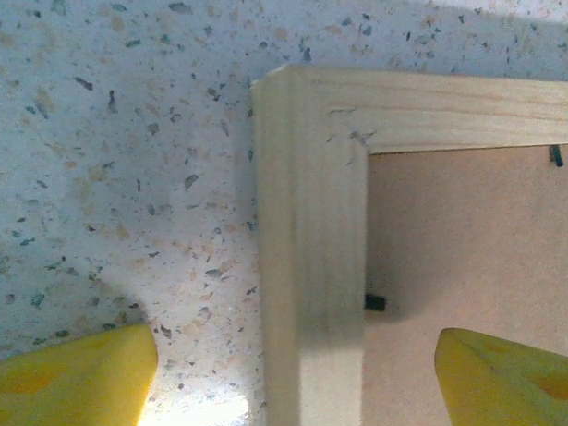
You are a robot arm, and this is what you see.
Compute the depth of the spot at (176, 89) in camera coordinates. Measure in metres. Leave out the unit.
0.085
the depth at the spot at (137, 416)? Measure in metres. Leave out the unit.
0.086
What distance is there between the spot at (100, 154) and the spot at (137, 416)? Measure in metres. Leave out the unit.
0.063
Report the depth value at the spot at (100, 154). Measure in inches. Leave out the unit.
3.2
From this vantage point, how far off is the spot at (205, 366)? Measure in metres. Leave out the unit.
0.101
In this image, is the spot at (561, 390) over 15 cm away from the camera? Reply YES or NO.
NO
